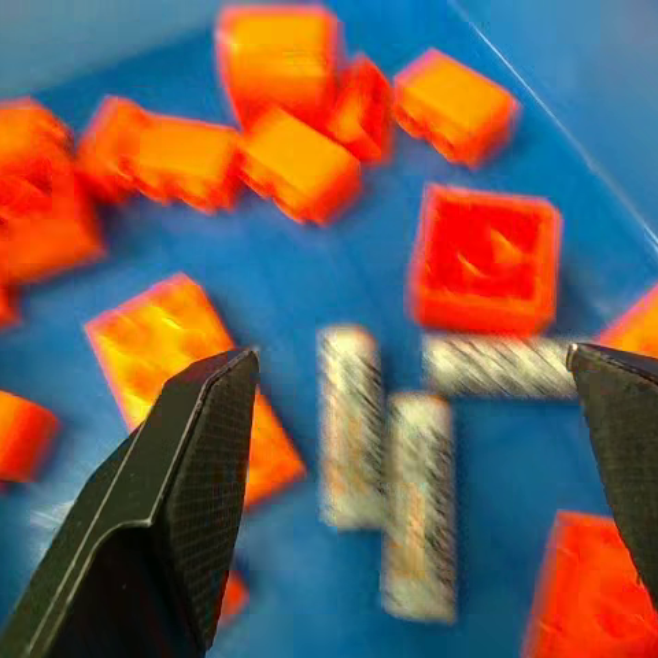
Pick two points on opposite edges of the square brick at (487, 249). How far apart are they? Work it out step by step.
True span ≈ 3.9 cm
Opposite edges: (477, 332), (494, 194)
Span in the image = √((494 - 477)² + (332 - 194)²) = 139 px
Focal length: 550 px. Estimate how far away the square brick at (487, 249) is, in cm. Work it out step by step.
Distance from the camera = focal length · true span / span in the image = 550 · 3.9 / 139 = 15.4 cm
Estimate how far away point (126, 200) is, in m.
0.178
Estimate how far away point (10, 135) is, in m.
0.175
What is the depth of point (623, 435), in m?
0.084
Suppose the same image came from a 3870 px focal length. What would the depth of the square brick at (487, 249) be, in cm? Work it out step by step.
Distance from the camera = focal length · true span / span in the image = 3870 · 3.9 / 139 = 108.6 cm
